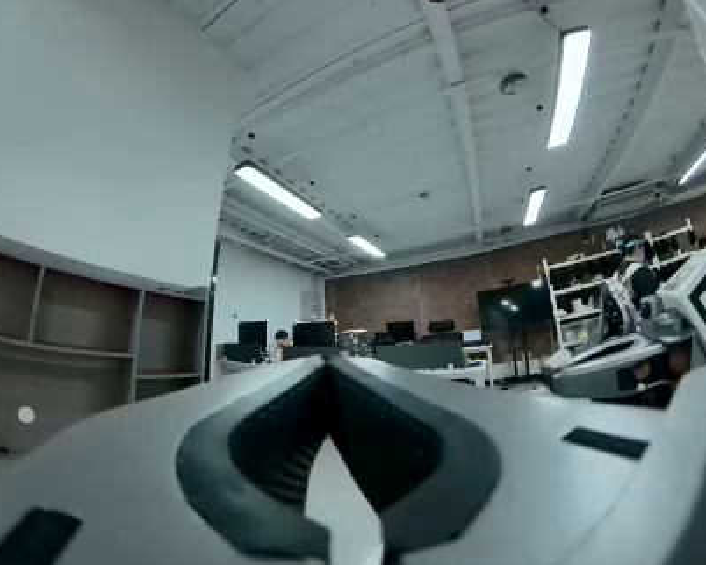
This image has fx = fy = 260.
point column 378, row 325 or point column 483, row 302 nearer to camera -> Point column 483, row 302.
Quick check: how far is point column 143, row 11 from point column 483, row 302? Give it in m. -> Just about 5.81 m.
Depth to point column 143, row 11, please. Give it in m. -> Approximately 0.63 m.
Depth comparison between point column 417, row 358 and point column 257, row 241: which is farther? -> Point column 257, row 241 lies farther out.
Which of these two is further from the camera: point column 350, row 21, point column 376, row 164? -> Point column 376, row 164.
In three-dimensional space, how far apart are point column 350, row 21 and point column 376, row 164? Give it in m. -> ~1.65 m
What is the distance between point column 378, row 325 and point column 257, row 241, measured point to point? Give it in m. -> Estimated: 2.99 m.
